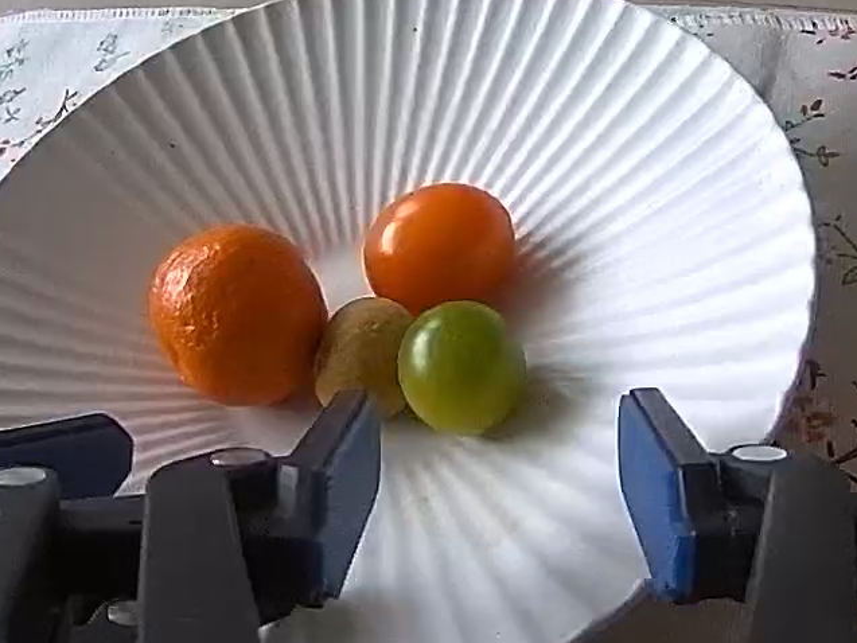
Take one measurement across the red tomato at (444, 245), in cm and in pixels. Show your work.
Actual size ≈ 3.4 cm
Edges: (364, 260), (513, 233)
Apparent size = √((513 - 364)² + (260 - 233)²) = 151 px
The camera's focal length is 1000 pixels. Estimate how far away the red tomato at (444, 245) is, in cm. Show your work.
Depth = focal length · actual size / apparent size = 1000 · 3.4 / 151 = 22.5 cm
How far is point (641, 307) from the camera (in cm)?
20.5
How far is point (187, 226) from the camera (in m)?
0.255
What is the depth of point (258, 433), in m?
0.221
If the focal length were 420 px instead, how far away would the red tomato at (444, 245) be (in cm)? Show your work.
Depth = focal length · actual size / apparent size = 420 · 3.4 / 151 = 9.5 cm
